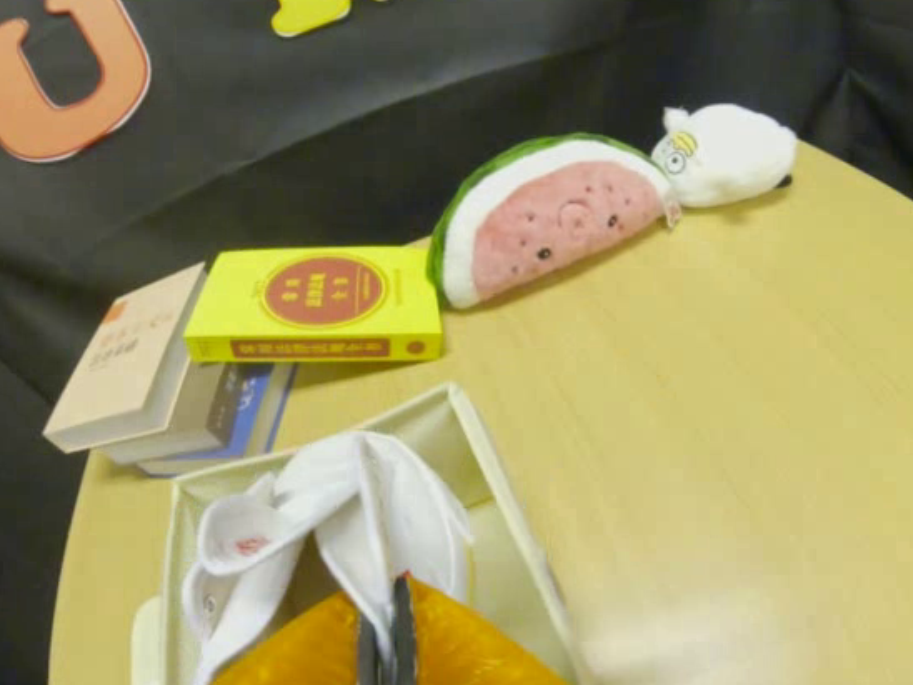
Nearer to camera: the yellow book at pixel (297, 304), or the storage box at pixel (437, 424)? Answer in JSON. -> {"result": "storage box"}
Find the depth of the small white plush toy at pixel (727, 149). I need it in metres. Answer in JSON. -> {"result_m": 0.514}
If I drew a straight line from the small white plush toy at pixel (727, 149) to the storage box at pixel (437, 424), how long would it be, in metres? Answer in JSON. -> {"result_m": 0.528}
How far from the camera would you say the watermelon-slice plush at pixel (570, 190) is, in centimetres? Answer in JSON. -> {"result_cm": 52.7}
